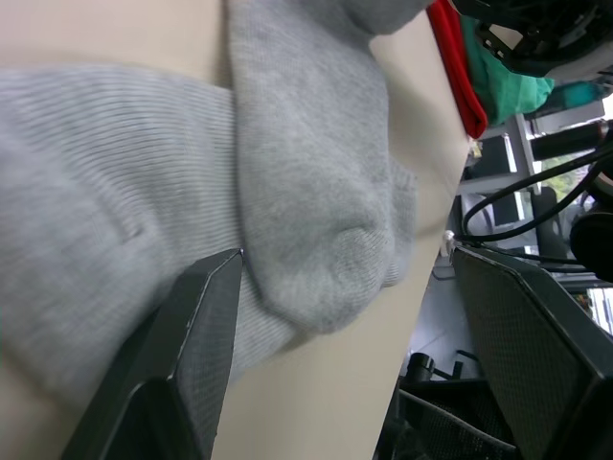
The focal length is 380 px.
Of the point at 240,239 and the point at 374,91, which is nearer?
the point at 240,239

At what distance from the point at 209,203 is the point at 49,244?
0.038 meters

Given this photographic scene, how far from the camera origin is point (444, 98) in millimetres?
360

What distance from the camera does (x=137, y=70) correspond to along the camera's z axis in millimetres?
84

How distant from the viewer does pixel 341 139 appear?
139mm

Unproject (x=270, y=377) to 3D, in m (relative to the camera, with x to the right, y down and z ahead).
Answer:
(-0.010, 0.043, 0.110)

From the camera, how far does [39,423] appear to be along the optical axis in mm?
65

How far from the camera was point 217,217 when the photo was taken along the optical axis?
0.096 metres

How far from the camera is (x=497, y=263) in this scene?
0.080m

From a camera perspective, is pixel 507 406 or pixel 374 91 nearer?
pixel 507 406

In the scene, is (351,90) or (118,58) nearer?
(118,58)

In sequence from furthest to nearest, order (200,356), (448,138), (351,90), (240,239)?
(448,138), (351,90), (240,239), (200,356)

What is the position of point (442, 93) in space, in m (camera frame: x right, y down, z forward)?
(0.131, -0.130, 0.357)

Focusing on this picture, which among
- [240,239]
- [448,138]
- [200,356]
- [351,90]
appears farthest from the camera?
[448,138]

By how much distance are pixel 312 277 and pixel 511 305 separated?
5.6 cm

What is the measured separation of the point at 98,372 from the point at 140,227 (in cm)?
2.8

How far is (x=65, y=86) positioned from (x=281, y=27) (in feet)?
0.277

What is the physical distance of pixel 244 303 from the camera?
3.95 inches

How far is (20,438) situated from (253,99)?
0.303ft

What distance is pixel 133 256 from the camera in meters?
0.073

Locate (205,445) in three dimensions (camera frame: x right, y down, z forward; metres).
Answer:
(-0.017, 0.037, 0.065)

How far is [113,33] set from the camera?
3.38 inches

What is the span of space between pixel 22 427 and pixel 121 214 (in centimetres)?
4.0
